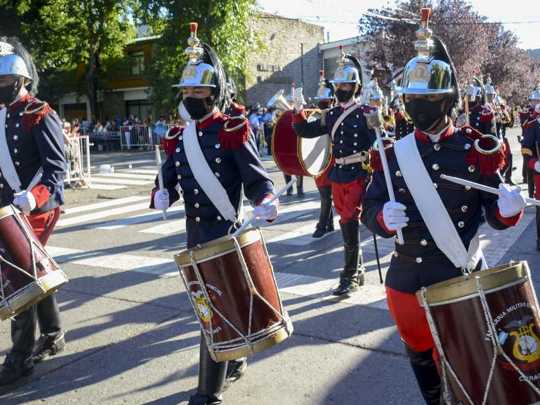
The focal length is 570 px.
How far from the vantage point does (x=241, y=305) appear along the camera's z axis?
3128 millimetres

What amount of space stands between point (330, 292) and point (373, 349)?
1507mm

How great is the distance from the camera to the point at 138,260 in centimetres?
758

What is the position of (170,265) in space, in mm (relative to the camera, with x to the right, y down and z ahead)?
(-1254, 799, 7236)

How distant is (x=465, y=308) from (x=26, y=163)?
138 inches

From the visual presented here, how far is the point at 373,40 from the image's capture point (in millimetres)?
29972

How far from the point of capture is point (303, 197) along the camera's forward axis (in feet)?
41.5

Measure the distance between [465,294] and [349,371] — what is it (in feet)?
6.60

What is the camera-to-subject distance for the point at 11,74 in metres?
4.46

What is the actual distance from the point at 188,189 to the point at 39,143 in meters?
1.37

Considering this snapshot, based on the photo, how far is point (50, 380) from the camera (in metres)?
4.22

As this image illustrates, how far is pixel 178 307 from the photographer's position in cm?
569

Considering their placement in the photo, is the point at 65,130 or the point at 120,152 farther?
the point at 120,152

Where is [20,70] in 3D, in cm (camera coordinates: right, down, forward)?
(-197, -105, 451)

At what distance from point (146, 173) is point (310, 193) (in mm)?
7609

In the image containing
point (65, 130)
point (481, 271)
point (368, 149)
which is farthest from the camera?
point (65, 130)

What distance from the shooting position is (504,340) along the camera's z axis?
2.33 metres

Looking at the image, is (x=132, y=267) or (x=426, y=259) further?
(x=132, y=267)

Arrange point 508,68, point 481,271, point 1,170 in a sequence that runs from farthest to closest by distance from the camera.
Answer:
point 508,68 → point 1,170 → point 481,271

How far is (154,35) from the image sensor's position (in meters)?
34.1

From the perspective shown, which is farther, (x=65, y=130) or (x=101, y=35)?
(x=101, y=35)

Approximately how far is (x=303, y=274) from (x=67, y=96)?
40087 mm

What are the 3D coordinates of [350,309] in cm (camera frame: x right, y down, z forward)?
(76, 102, 546)
